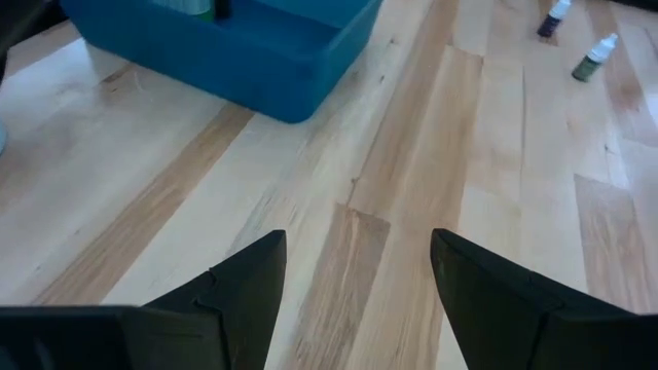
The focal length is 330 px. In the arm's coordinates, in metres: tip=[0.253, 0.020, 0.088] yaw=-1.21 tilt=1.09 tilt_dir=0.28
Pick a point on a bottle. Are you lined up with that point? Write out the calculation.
Bottle: pixel (597, 56)
Spot straight below the gripper: (325, 337)
Gap right in the picture ≈ 0.279 m
Gap up in the picture ≈ 0.281 m
Picture right, in the arm's axes = (cos(yaw), sin(yaw)) = (cos(-1.21), sin(-1.21)) = (0.353, -0.936)
Picture up, in the arm's axes = (-sin(yaw), cos(yaw)) = (0.936, 0.353)
Move = gap right · picture right + gap up · picture up = 0.279 · (0.353, -0.936) + 0.281 · (0.936, 0.353) = (0.362, -0.162) m
Target = tip + move = (0.253, 0.020) + (0.362, -0.162) = (0.615, -0.142) m
Length of the move = √(0.362² + (-0.162)²) = 0.397 m
Lined up (within 0.02 m)? 0.397 ≥ 0.02, so no
